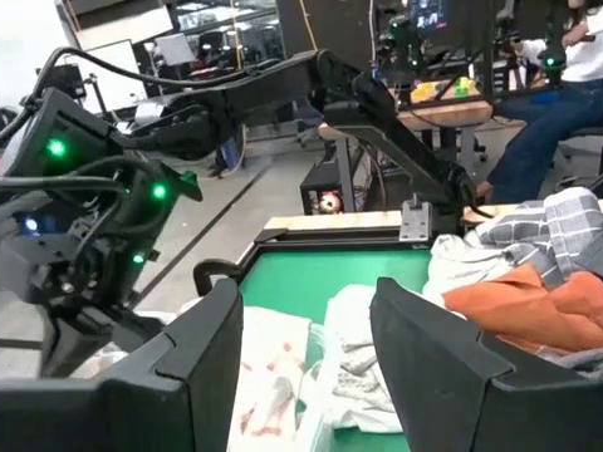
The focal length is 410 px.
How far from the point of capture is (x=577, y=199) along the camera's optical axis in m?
0.581

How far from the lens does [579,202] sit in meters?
0.573

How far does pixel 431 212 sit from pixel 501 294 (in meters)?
0.342

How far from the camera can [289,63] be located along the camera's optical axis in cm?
42.3

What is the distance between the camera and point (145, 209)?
320 mm

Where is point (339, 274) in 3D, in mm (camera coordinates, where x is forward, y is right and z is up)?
(728, 66, -86)

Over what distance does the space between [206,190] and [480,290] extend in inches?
159.95

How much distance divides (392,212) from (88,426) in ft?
2.999

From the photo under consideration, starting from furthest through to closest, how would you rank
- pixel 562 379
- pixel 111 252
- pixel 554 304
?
pixel 554 304 > pixel 111 252 > pixel 562 379

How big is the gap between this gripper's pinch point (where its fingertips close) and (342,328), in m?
0.392

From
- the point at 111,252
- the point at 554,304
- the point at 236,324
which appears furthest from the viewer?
the point at 554,304

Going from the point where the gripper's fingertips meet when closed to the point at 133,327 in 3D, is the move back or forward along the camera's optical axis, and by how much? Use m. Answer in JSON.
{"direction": "forward", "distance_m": 0.200}

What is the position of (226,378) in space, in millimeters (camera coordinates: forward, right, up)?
(81, -15, -31)

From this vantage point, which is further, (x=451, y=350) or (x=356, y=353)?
(x=356, y=353)

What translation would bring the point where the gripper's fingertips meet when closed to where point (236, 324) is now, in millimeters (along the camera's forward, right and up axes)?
(-21, -15, -2)

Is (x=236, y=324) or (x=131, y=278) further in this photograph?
(x=131, y=278)

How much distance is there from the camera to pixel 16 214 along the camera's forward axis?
3055mm

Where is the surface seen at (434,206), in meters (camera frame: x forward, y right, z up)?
(0.769, 0.241, 0.036)

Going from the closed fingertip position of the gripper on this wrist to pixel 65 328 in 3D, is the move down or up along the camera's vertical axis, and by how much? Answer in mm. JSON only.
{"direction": "down", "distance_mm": 61}

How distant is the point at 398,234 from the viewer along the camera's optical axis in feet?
2.682

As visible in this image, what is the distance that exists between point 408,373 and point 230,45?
524.5cm

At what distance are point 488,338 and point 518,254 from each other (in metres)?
0.586

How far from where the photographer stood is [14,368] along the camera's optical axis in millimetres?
1945

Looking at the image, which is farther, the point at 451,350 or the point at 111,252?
the point at 111,252

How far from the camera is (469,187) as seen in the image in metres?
0.716

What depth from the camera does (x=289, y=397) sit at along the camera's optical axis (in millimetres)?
331

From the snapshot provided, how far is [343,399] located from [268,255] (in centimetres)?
43.4
